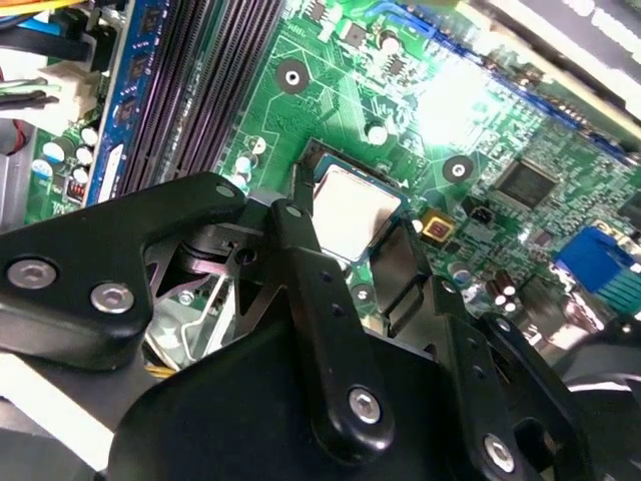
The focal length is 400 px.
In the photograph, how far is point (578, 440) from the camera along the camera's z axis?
0.285 feet

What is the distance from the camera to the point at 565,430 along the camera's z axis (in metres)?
0.09

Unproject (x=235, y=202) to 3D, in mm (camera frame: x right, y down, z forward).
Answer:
(-22, -9, 104)

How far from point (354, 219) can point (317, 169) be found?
0.96 inches

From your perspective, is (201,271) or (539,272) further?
(539,272)

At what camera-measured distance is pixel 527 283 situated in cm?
19.0

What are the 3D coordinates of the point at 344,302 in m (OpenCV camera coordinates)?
(0.005, 0.013, 0.083)

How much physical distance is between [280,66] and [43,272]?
0.353 feet

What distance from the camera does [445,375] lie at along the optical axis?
85 mm

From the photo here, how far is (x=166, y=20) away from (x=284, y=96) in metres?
0.04

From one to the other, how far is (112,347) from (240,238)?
1.94 inches

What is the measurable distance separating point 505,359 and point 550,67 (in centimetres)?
7.6

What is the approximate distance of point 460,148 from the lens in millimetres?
157

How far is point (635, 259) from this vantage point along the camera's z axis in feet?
0.55

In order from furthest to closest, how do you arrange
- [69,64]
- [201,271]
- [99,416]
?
[69,64] > [201,271] > [99,416]

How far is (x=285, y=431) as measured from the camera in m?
0.06

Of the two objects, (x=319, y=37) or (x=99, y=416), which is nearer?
(x=99, y=416)

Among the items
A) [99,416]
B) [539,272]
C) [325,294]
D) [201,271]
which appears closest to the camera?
[99,416]

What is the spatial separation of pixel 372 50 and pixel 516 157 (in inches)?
2.85

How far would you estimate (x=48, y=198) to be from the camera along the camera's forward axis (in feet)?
0.56

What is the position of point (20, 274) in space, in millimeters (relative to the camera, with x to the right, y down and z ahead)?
(-46, 5, 60)

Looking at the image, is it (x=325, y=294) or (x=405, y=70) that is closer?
(x=325, y=294)

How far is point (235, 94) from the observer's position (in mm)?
145
